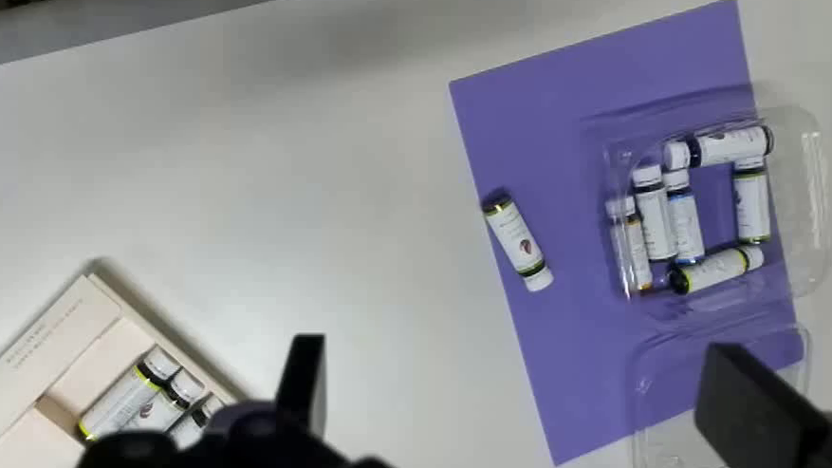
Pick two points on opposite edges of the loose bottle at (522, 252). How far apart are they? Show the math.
Actual size ≈ 8.6 cm
Endpoints: (490, 194), (542, 288)
Size in the image = √((542 − 490)² + (288 − 194)²) = 107 px
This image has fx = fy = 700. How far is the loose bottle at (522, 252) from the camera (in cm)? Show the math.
Distance from the camera = focal length × actual size / size in the image = 700 × 8.6 / 107 = 56.3 cm
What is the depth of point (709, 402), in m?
0.156
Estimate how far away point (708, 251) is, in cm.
59.1
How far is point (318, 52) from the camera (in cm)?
49.6
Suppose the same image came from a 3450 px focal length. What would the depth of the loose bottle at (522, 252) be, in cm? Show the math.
Distance from the camera = focal length × actual size / size in the image = 3450 × 8.6 / 107 = 277.3 cm
